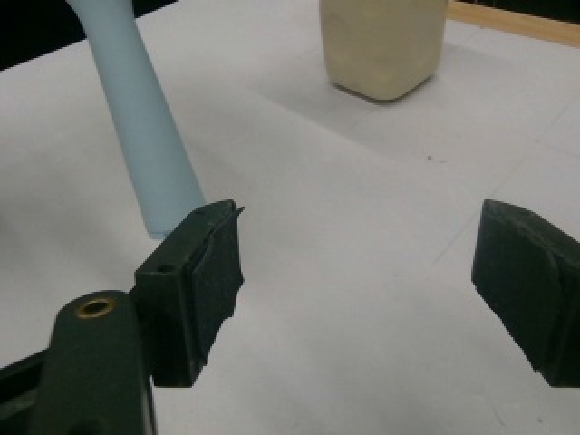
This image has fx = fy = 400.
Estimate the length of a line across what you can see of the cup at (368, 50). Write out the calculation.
Actual size ≈ 9.3 cm
Opposite edges: (323, 50), (439, 50)
Size in the image = 439 − 323 = 116 px
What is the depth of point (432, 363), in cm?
18.0
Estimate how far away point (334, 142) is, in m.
0.30
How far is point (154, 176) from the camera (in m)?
0.16
